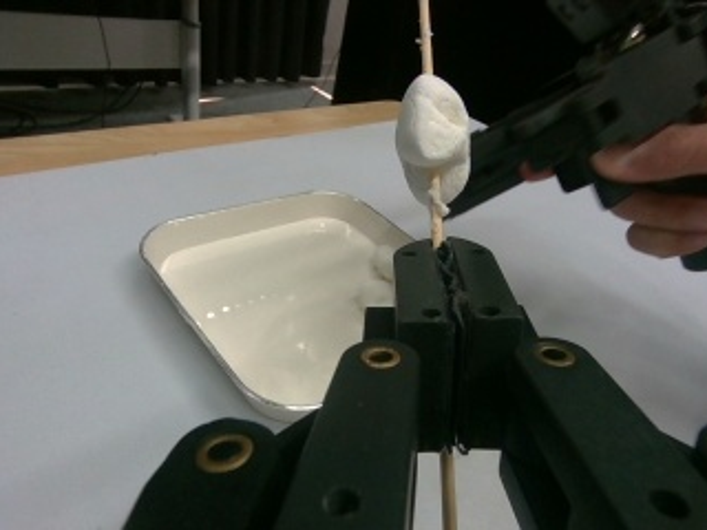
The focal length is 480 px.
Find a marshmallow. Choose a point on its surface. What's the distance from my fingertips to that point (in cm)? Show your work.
Where the fingertips would meet: pixel (434, 297), depth ≈ 11.4 cm
Marshmallow: pixel (434, 140), depth ≈ 9.4 cm
Ahead = object depth - fingertip depth = 9.4 - 11.4 = -2.0 cm
Right of the fingertips ≈ -0.2 cm
Down from the fingertips ≈ -3.2 cm
Total distance = √(ahead² + right² + down²) = √((-2.0)² + (-0.2)² + (-3.2)²) = 3.8 cm
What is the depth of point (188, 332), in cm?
23.6
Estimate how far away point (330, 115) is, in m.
0.568
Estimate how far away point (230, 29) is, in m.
2.082
